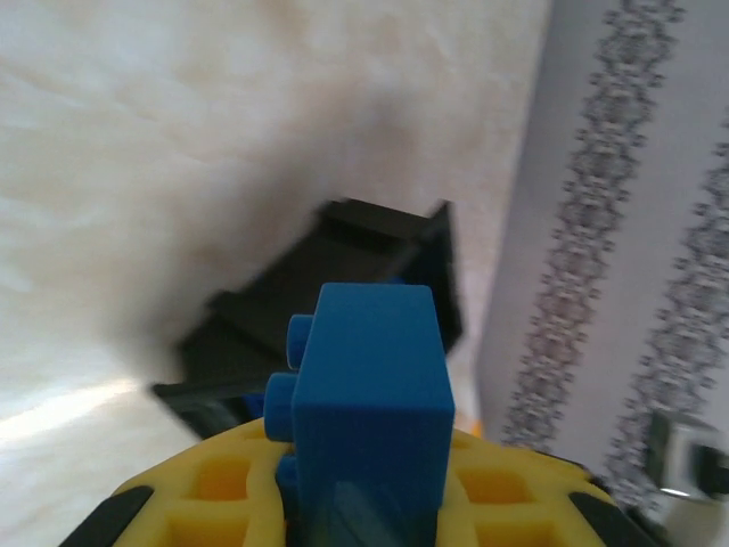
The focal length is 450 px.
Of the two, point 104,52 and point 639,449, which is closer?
point 104,52

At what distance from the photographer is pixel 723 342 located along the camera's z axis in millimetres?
466

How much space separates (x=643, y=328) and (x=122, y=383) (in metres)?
0.53

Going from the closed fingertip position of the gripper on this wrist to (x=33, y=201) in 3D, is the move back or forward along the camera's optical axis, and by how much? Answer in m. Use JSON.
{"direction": "forward", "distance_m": 0.079}

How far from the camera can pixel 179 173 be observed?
8.41 inches

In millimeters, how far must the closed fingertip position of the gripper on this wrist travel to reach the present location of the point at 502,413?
626

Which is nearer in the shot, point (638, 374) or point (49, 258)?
point (49, 258)

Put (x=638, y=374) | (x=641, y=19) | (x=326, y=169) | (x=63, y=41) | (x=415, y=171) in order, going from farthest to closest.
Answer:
(x=638, y=374) → (x=641, y=19) → (x=415, y=171) → (x=326, y=169) → (x=63, y=41)

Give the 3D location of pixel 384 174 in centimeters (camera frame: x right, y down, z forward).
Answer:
(2.0, -7.5, 33.1)

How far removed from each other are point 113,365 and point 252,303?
73mm

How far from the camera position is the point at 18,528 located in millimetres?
207

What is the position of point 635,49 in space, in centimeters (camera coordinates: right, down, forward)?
(29.0, -23.8, 46.3)

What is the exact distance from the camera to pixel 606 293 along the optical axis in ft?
1.74

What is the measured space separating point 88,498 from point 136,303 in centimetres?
10.7

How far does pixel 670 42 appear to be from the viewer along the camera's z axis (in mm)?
443

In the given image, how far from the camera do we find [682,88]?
445 millimetres

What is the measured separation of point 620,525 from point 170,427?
0.25 m

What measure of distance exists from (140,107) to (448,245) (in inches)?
7.01

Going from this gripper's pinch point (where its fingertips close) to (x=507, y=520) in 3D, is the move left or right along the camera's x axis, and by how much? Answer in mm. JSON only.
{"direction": "right", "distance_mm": 18}

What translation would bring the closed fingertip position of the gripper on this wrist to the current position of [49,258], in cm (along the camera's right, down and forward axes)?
(-12.7, -4.2, 8.9)

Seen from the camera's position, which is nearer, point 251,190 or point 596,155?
point 251,190

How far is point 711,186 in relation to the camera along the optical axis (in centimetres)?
44.6

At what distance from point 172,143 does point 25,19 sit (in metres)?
0.07

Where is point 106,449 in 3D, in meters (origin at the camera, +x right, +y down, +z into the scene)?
(-0.129, 0.088, 0.228)

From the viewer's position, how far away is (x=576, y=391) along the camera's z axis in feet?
1.90

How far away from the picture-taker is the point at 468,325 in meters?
0.54

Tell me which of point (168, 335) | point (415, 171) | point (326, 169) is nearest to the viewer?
point (168, 335)
